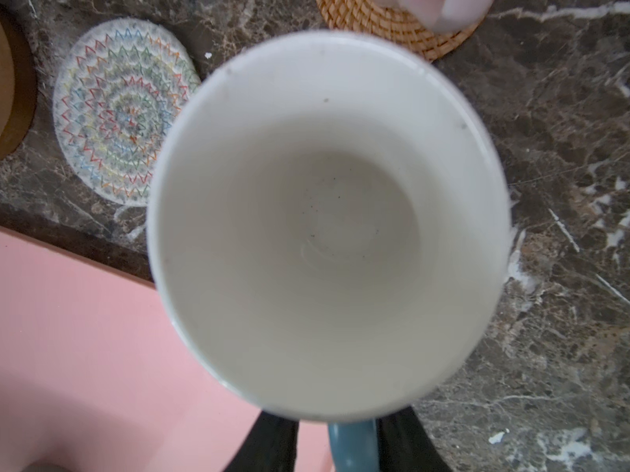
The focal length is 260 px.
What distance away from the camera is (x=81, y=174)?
18.7cm

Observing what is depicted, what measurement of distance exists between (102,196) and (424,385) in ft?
0.75

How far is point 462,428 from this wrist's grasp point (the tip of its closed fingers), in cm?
13.9

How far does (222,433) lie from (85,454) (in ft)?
0.38

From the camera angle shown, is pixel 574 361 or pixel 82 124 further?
pixel 82 124

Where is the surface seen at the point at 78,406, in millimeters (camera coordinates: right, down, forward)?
(-179, 122, 218)

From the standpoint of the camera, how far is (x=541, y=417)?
0.16 metres

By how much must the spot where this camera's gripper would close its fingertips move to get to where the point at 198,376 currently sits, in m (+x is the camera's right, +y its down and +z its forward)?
(-0.091, 0.043, 0.102)

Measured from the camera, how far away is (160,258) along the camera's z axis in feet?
0.22

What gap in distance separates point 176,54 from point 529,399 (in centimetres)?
30.2

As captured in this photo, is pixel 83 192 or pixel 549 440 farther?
pixel 83 192

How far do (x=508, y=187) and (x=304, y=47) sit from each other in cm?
15.2

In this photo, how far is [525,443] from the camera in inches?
6.49

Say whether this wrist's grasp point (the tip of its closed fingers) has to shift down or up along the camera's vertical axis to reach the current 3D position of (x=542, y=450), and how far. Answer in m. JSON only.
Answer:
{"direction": "down", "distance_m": 0.083}

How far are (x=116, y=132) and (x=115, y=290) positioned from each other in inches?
3.98

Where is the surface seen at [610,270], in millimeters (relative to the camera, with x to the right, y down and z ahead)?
(178, 19, 145)

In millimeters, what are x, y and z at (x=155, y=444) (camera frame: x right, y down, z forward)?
(-118, 146, 210)

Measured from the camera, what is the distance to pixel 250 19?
6.53 inches

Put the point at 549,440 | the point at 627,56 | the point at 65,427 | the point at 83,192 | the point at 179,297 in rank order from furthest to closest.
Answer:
1. the point at 65,427
2. the point at 83,192
3. the point at 549,440
4. the point at 627,56
5. the point at 179,297

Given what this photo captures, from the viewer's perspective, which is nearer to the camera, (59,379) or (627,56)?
(627,56)

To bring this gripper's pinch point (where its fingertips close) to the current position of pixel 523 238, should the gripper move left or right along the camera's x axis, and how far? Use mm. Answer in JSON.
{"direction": "right", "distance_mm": 119}

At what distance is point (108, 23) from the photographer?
17.4 cm

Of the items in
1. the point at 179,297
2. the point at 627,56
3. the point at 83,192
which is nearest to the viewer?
the point at 179,297

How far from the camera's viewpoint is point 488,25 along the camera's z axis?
0.14 metres

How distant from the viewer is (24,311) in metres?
0.21

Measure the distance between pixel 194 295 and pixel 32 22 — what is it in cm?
24.4

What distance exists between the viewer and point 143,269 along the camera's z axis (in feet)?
0.65
